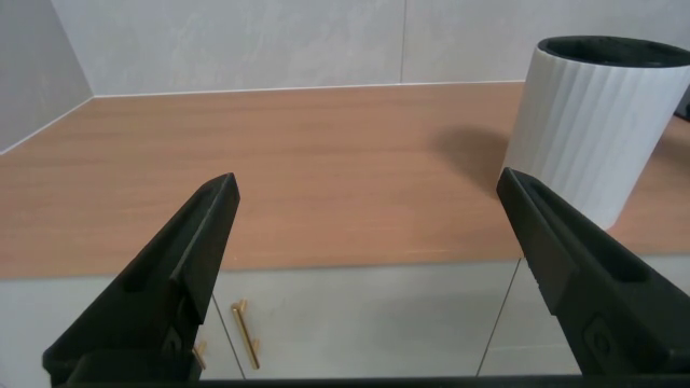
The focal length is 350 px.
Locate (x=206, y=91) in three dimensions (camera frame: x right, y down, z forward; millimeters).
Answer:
(-343, -269, 884)

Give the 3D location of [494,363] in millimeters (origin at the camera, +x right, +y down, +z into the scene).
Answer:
(267, 292, 611)

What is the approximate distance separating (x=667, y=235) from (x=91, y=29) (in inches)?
43.97

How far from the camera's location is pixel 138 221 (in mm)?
461

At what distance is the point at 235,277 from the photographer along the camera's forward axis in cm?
41.5

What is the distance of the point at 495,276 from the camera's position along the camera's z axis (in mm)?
449

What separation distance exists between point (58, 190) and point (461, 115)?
0.729 metres

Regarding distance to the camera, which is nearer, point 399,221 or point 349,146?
point 399,221

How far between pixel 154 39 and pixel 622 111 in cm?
89.5

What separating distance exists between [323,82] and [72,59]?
58.6cm

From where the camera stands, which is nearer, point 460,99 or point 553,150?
point 553,150

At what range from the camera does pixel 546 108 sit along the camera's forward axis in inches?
15.16

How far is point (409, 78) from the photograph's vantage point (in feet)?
2.960

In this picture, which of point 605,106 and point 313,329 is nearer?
point 605,106

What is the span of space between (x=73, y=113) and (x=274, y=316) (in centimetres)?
69.5

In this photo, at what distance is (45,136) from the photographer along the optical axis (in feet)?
2.247

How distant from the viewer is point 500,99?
81.2 centimetres

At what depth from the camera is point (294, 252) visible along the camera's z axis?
407 mm

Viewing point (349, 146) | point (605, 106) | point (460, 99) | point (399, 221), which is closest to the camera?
point (605, 106)

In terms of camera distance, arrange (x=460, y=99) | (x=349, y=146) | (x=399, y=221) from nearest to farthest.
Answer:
(x=399, y=221) < (x=349, y=146) < (x=460, y=99)

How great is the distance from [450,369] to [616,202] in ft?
1.254

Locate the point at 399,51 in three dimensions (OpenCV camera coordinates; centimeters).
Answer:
(14.0, -36.0, 86.1)

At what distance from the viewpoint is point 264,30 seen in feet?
2.663
